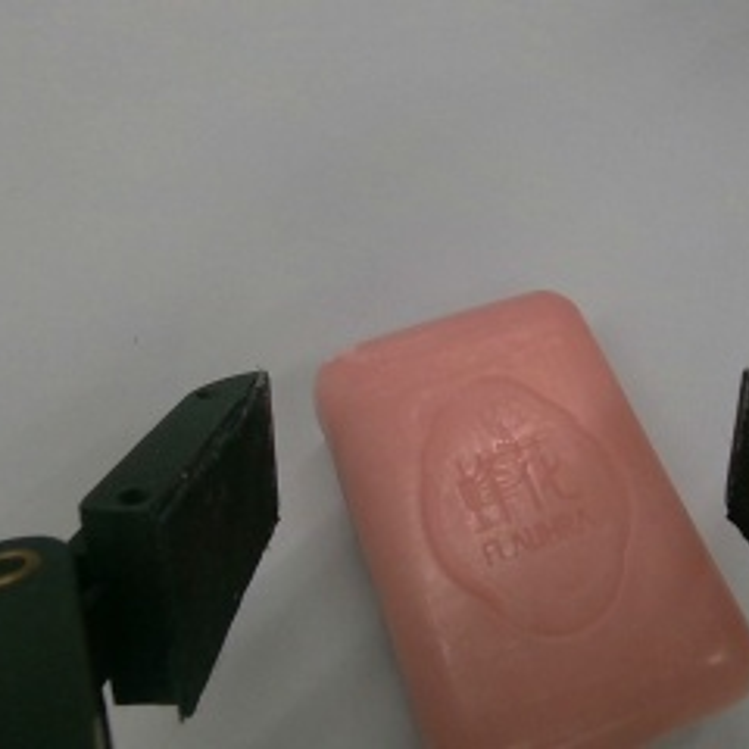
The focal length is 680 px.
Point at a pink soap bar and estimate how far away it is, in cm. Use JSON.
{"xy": [572, 641], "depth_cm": 10.0}
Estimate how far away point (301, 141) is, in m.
0.182
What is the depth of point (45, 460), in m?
0.141
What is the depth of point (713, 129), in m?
0.185
